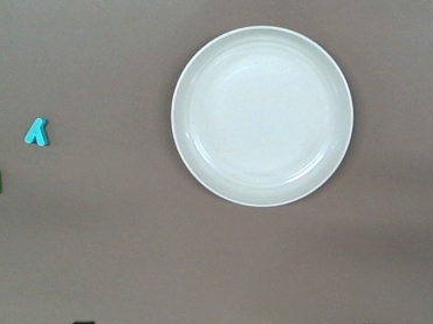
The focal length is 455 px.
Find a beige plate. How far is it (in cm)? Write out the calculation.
Location: (262, 116)
Opposite edges: (171, 116), (352, 116)
Span in pixels = 352 - 171 = 181 px
Actual span ~ 19.8 cm
Distance = focal length * actual span / span in pixels = 455 * 19.8 / 181 = 49.8 cm
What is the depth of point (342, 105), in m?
0.493
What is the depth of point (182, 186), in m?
0.540
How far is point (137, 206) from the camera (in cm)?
54.8
